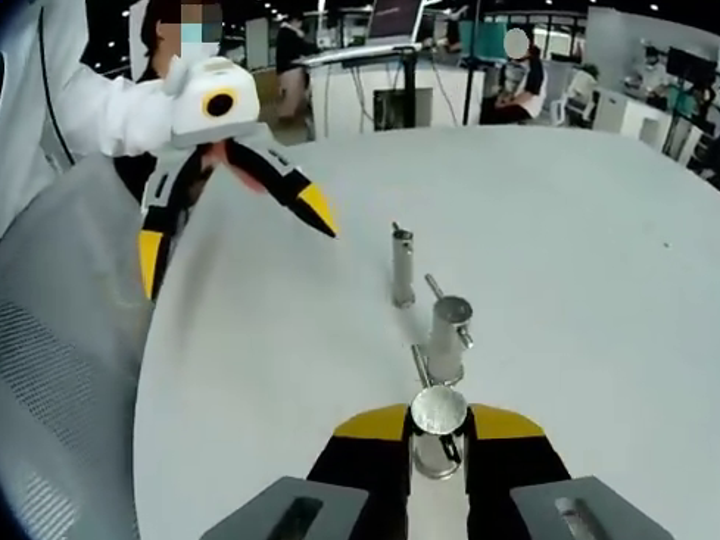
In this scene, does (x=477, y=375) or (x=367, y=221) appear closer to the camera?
(x=477, y=375)

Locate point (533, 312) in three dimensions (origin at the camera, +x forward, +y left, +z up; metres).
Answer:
(0.215, -0.134, -0.034)

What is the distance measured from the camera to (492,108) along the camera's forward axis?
1.888 metres

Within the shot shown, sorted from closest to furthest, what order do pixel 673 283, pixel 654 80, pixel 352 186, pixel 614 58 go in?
1. pixel 673 283
2. pixel 352 186
3. pixel 654 80
4. pixel 614 58

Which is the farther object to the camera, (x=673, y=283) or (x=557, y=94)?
(x=557, y=94)

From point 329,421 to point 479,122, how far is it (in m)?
2.288

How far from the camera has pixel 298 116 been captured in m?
3.235

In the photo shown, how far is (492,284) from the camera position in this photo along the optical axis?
0.244 m

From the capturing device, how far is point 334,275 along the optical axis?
0.272 metres

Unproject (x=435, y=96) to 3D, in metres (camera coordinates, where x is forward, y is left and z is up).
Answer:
(1.829, -0.457, 1.175)

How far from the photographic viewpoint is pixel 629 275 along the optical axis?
22.6 centimetres

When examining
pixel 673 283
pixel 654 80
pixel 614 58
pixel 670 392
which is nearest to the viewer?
pixel 670 392

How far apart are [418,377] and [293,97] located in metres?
3.592

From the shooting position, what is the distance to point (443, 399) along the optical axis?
0.342 ft

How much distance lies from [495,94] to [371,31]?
5.224 ft

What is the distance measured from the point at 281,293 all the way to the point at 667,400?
324mm

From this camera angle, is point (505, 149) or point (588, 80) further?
point (588, 80)

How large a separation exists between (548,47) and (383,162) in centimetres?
559.5

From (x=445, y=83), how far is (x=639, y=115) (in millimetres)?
2083

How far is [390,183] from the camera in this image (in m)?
0.401

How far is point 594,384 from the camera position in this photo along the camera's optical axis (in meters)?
0.158

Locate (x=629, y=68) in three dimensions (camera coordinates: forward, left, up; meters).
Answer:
(2.503, -3.686, 3.033)

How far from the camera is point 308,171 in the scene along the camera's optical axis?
45.8 centimetres
